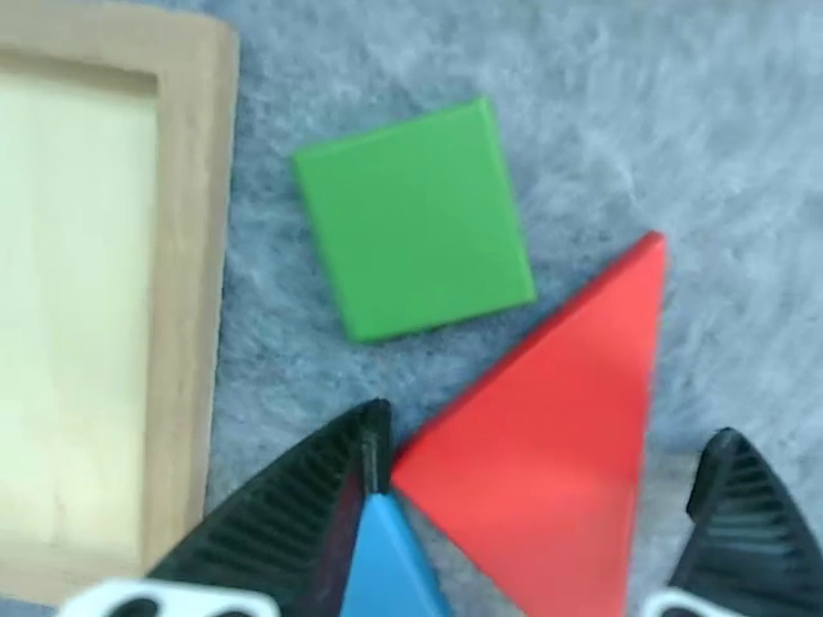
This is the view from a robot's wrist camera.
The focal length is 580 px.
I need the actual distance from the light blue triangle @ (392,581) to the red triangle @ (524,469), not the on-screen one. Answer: About 0.036 metres.
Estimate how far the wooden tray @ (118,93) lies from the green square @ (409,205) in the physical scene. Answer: About 0.054 metres.
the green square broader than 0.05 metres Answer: No.
